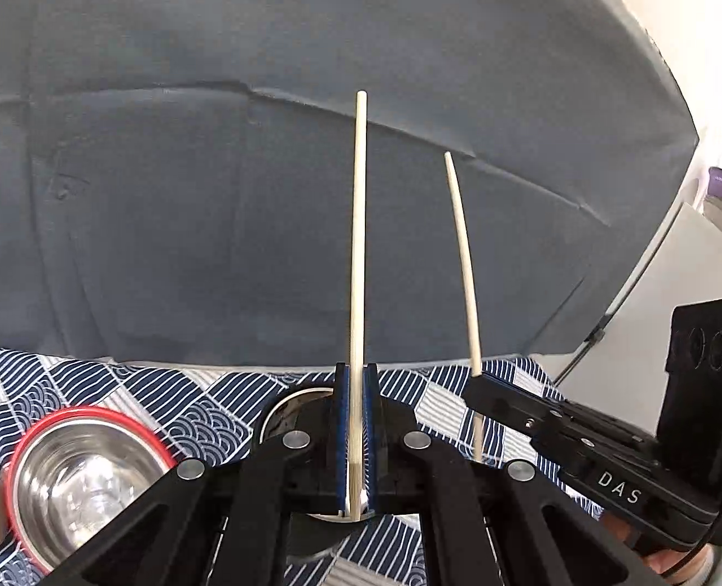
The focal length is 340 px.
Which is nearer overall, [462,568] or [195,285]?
[462,568]

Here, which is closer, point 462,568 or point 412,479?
point 462,568

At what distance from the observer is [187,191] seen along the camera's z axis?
23.7 centimetres

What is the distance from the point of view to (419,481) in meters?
0.069

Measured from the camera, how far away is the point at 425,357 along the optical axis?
19.93 inches

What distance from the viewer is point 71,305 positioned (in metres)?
0.259

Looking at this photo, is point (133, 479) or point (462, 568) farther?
point (133, 479)

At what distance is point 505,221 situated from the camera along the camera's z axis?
14.29 inches

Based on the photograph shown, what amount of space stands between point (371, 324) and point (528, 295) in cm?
26.2

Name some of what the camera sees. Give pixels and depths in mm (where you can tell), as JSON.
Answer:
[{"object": "pale wooden chopstick", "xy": [359, 240], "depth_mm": 139}, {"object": "grey backdrop", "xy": [243, 181], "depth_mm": 248}, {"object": "round dark holder", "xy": [287, 408]}, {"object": "red-rimmed steel bowl", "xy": [79, 476]}, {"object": "blue patterned cloth", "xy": [189, 404], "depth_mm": 334}]

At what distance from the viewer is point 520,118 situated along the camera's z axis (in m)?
0.278

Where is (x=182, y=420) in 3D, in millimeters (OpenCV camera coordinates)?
(-196, 141, 316)

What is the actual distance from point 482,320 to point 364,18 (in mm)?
430

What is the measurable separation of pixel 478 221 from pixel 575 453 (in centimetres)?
28.8

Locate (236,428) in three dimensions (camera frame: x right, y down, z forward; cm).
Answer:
(-13.9, 15.2, 33.7)

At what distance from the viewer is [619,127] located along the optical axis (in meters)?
0.314

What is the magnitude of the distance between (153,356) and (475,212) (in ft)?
1.323

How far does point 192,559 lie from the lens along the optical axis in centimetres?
4.5
